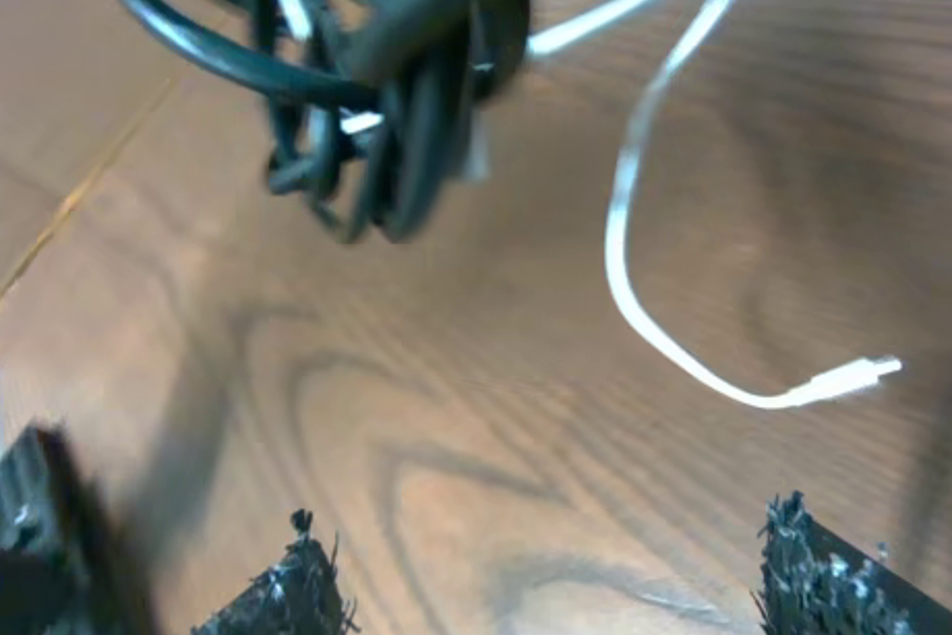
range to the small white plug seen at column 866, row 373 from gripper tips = 179 mm.
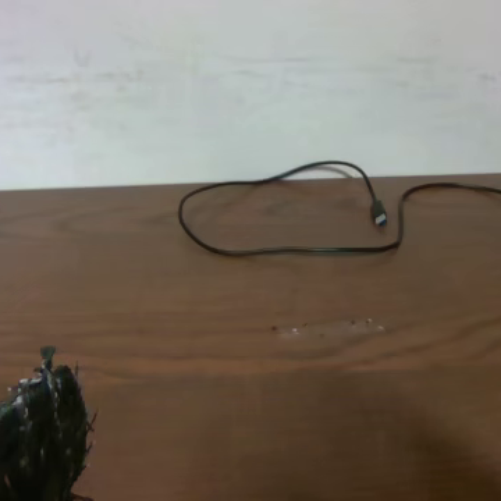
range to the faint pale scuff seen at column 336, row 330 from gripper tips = 264 mm.
